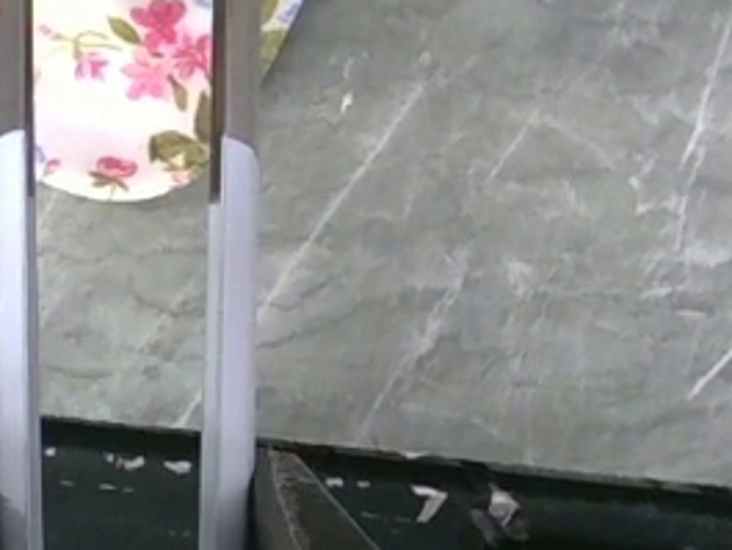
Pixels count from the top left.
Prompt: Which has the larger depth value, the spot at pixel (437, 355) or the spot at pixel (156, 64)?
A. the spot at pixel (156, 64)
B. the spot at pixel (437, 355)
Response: B

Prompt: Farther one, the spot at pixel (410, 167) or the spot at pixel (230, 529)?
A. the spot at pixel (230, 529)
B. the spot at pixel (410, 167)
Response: B

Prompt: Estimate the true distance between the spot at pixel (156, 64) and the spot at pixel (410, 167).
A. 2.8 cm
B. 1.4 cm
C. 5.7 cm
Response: C

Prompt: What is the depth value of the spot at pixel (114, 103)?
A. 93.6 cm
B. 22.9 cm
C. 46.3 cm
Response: B

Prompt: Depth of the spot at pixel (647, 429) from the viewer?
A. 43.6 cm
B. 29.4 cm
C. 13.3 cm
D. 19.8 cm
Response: B

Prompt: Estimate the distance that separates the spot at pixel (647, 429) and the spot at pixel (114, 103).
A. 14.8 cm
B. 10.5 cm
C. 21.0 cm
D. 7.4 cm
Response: A

